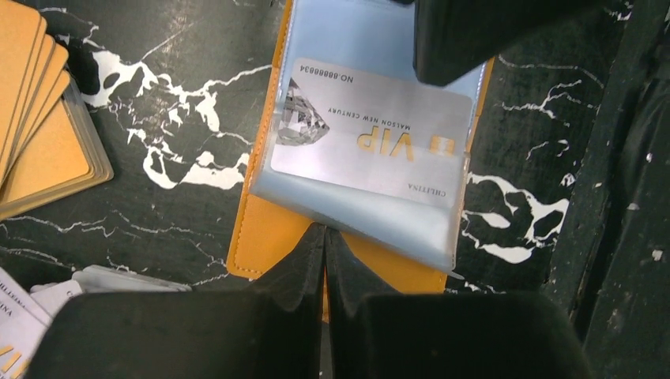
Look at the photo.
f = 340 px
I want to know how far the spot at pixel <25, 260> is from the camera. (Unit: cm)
Approximately 17.2 cm.
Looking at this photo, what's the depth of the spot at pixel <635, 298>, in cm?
Approximately 18.5 cm.
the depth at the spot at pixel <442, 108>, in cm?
Approximately 15.2 cm.
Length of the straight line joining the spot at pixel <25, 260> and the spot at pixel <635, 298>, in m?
Approximately 0.324 m.
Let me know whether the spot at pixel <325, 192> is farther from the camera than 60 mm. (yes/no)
Yes.
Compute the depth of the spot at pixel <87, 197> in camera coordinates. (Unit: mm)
Approximately 170 mm.
